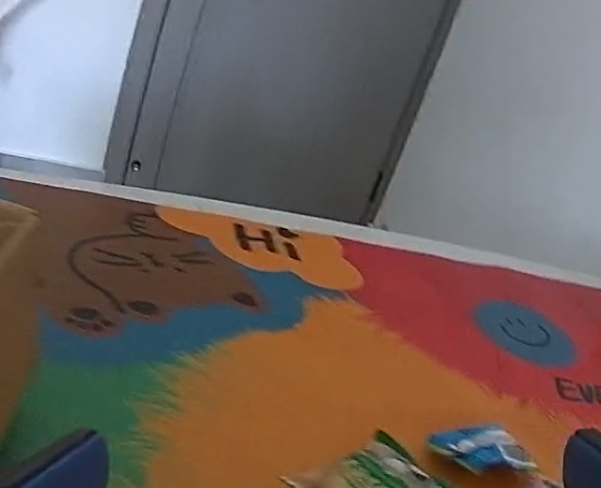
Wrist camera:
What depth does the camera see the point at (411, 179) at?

Maybe 201.9 centimeters.

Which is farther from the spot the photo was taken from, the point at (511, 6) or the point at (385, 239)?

It would be the point at (511, 6).

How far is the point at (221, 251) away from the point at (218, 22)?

It's about 146.5 centimeters.

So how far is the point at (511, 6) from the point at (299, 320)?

~146.2 centimeters

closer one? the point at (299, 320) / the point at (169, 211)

The point at (299, 320), it seems.

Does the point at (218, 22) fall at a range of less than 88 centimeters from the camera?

No

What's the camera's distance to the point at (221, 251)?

50.2 centimeters, roughly.

